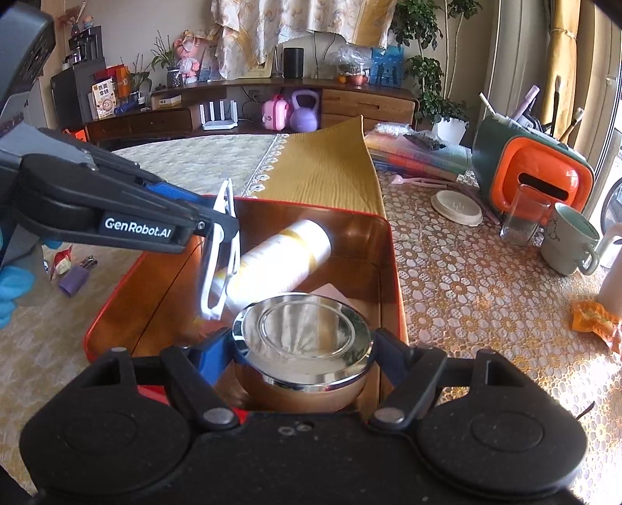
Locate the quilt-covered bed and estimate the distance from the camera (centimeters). quilt-covered bed not visible
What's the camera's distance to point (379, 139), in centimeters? 46.4 centimeters
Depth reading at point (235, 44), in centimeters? 140.5 centimeters
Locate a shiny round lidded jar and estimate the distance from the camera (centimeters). (303, 330), 12.6 centimeters
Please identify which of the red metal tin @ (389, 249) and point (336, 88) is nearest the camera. the red metal tin @ (389, 249)
